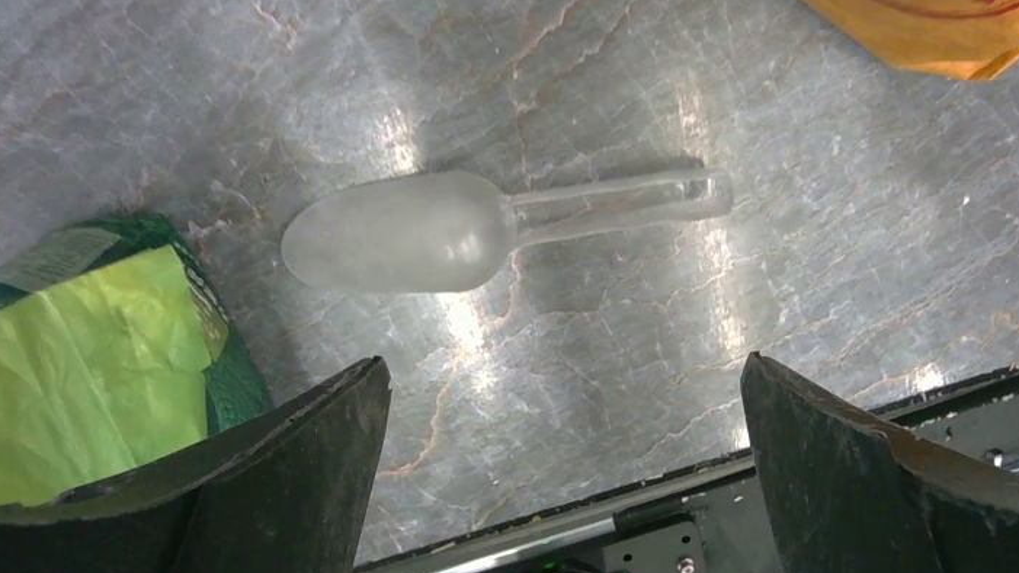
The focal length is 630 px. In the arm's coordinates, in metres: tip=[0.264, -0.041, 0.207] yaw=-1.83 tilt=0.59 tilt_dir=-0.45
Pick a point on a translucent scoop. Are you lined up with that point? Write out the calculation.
Translucent scoop: at (420, 231)
Where the gripper would land: (523, 218)
Offset right in the picture: about -0.055 m
Offset up in the picture: about -0.005 m
Picture right, in the arm's axes = (cos(yaw), sin(yaw)) = (cos(-1.83), sin(-1.83)) = (-0.256, -0.967)
Picture up, in the arm's axes = (-sin(yaw), cos(yaw)) = (0.967, -0.256)
Move = offset right * picture right + offset up * picture up = -0.055 * (-0.256, -0.967) + (-0.005) * (0.967, -0.256) = (0.009, 0.054) m
Goal = tip + move = (0.264, -0.041) + (0.009, 0.054) = (0.273, 0.013) m
Length of the move = sqrt(0.009^2 + 0.054^2) = 0.055 m
Lined up (within 0.02 m)? 0.055 >= 0.02, so no
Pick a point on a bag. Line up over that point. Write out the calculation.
Bag: at (951, 5)
Where the gripper would land: (523, 218)
Offset right in the picture: about 0.143 m
Offset up in the picture: about 0.093 m
Picture right, in the arm's axes = (cos(yaw), sin(yaw)) = (cos(-1.83), sin(-1.83)) = (-0.256, -0.967)
Picture up, in the arm's axes = (-sin(yaw), cos(yaw)) = (0.967, -0.256)
Move = offset right * picture right + offset up * picture up = 0.143 * (-0.256, -0.967) + 0.093 * (0.967, -0.256) = (0.053, -0.162) m
Goal = tip + move = (0.264, -0.041) + (0.053, -0.162) = (0.317, -0.203) m
Length of the move = sqrt(0.053^2 + (-0.162)^2) = 0.170 m
Lined up before the move (within 0.02 m)? 0.170 >= 0.02, so no
